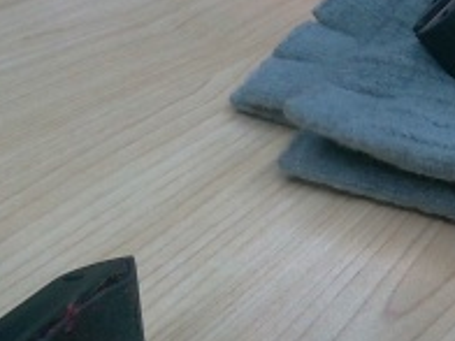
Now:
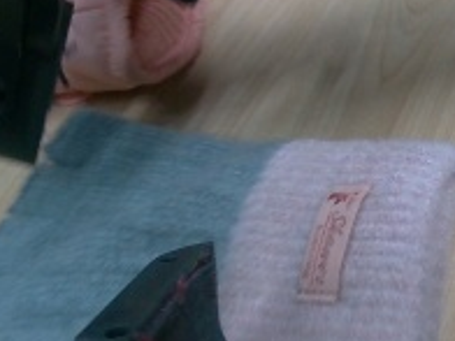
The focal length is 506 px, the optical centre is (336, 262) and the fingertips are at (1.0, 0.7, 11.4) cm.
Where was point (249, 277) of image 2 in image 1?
out of view
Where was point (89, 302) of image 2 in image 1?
[397, 89]
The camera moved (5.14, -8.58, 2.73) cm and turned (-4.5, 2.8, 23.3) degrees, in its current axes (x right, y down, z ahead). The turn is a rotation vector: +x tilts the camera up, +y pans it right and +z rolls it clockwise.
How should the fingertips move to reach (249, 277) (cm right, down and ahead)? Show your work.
Match in image 1: out of view, so can't triangulate
Estimated depth ≈ 13.6 cm
Right of the camera = (x − centre x) × depth / focal length = (249 − 336) × 13.6 / 506 = -2.3 cm
Down from the camera = (y − centre y) × depth / focal length = (277 − 262) × 13.6 / 506 = 0.4 cm
Offset = (right, down, depth) − fingertips = (-2.3, 0.4, 13.6) − (1.0, 0.7, 11.4) = (-3.3, -0.3, 2.2) cm
Between the fingers? no
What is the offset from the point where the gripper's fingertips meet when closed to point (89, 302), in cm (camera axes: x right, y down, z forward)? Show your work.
Match in image 1: (397, 89)
Lens distortion: small
With the camera's turn undone = (397, 89) rotated by (4.5, -2.8, -23.3) degrees = (291, 39)
Disparity in y = 39 − 302 = -263 px
Pixels from centre = 39 − 262 = -223 px
Depth = (focal length × move down − pixels from centre × move ahead) / disparity = (506 × (-8.58) − (-223) × 2.73) / (-263) = (-4341.48 − (-608.79)) / (-263) = -3732.69 / (-263) = 14.2 cm
Right of the camera = (x − centre x) × depth / focal length = (89 − 336) × 14.2 / 506 = -6.9 cm
Down from the camera = (y − centre y) × depth / focal length = (302 − 262) × 14.2 / 506 = 1.1 cm
Offset = (right, down, depth) − fingertips = (-6.9, 1.1, 14.2) − (1.0, 0.7, 11.4) = (-7.9, 0.4, 2.8) cm
Between the fingers? no
